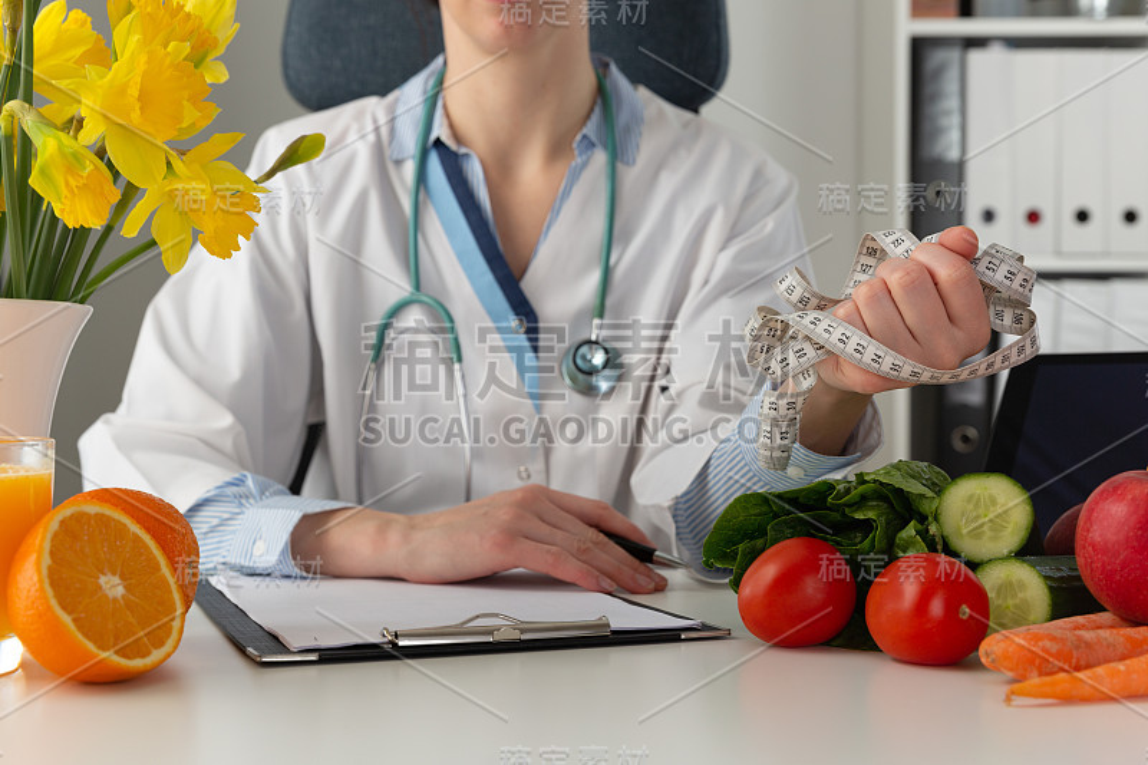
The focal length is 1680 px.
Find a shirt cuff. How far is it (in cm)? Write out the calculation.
Location: (253, 526)
Endpoints: (188, 520), (352, 505)
Size in the image = √((352 − 188)² + (520 − 505)²) = 165 px
Actual size ≈ 12.0 cm
Distance = focal length × actual size / size in the image = 1680 × 12.0 / 165 = 122.2 cm
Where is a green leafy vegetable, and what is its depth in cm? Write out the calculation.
Location: (837, 520)
Endpoints: (702, 548), (934, 511)
Size in the image = √((934 − 702)² + (548 − 511)²) = 235 px
Actual size ≈ 13.4 cm
Distance = focal length × actual size / size in the image = 1680 × 13.4 / 235 = 95.8 cm
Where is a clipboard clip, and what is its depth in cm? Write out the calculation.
Location: (494, 632)
Endpoints: (382, 635), (609, 626)
Size in the image = √((609 − 382)² + (635 − 626)²) = 227 px
Actual size ≈ 12.7 cm
Distance = focal length × actual size / size in the image = 1680 × 12.7 / 227 = 94.0 cm
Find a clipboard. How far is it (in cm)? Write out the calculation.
Location: (441, 636)
Endpoints: (195, 602), (725, 636)
Size in the image = √((725 − 195)² + (636 − 602)²) = 531 px
Actual size ≈ 29.8 cm
Distance = focal length × actual size / size in the image = 1680 × 29.8 / 531 = 94.3 cm
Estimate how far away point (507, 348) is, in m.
1.524
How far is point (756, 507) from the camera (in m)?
0.990
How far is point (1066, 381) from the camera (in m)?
1.063
